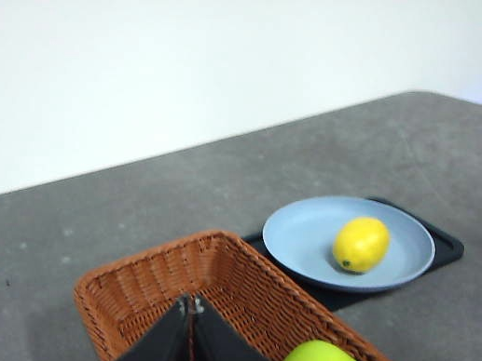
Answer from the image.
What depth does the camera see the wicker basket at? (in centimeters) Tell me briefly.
Roughly 46.6 centimetres from the viewpoint.
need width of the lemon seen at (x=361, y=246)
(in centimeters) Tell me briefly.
I'd put it at 7.3 centimetres.
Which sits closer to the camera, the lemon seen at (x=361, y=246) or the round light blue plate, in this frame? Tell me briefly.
The closer one is the lemon.
